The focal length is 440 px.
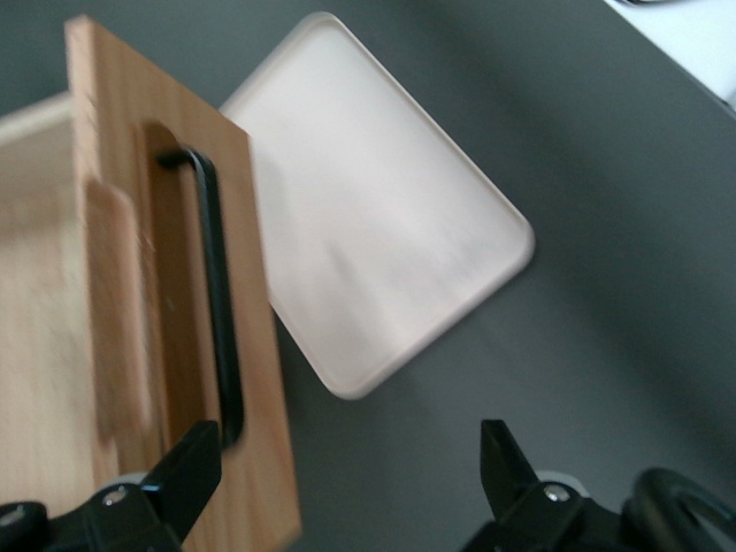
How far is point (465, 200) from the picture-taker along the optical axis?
1.485ft

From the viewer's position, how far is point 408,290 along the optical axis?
0.464 meters

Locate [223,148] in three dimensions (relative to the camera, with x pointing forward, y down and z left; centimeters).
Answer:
(31.1, -9.0, 10.6)

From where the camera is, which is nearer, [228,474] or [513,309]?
[228,474]

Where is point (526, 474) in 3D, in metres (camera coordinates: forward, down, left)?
(0.106, 0.048, -0.037)

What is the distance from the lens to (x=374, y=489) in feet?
1.514

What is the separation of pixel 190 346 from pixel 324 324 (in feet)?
0.889

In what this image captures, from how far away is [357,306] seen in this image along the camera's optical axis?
48.2cm

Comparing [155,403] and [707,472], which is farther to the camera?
[707,472]

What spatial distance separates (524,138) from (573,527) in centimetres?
41.3

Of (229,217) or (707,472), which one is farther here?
(707,472)

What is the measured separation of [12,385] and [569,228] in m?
0.480

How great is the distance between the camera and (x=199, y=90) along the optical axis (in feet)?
1.910

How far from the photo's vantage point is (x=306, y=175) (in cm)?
51.8

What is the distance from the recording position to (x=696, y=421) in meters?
0.372

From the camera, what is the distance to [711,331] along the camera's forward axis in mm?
373

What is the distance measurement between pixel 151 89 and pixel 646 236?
0.406 m

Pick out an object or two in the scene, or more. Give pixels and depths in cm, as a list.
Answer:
- handle (220, 312): 21.9 cm
